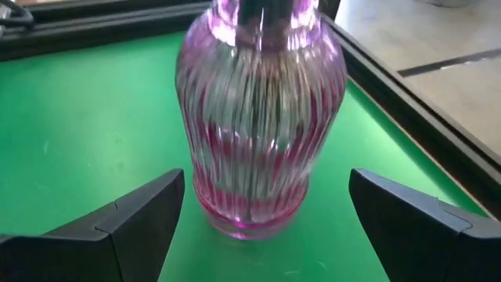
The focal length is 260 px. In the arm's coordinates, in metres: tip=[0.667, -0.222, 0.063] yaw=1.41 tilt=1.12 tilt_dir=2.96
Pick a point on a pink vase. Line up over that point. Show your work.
Pink vase: pixel (261, 73)
Going straight down, the gripper lands at: (273, 181)
Error right in the image ≈ -0.009 m
Error up in the image ≈ 0.004 m
Image right, in the arm's axes = (cos(yaw), sin(yaw)) = (cos(1.41), sin(1.41)) = (0.160, 0.987)
Image up, in the arm's axes = (-sin(yaw), cos(yaw)) = (-0.987, 0.160)
Move = error right × image right + error up × image up = -0.009 × (0.160, 0.987) + 0.004 × (-0.987, 0.160) = (-0.005, -0.008) m
Goal = tip + move = (0.667, -0.222) + (-0.005, -0.008) = (0.662, -0.230) m
Length of the move = √((-0.005)² + (-0.008)²) = 0.009 m
Already lined up (within 0.02 m)? 0.009 < 0.02, so yes
